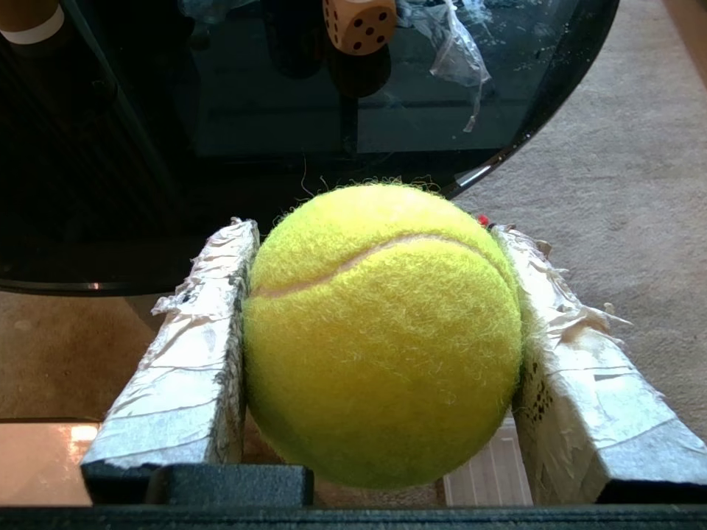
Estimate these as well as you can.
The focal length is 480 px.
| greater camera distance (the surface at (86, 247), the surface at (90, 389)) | the surface at (90, 389) |
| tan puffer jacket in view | no |
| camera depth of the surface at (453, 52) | 15.9 inches |
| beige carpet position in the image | (632, 221) |
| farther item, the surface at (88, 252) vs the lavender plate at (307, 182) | not in this picture |
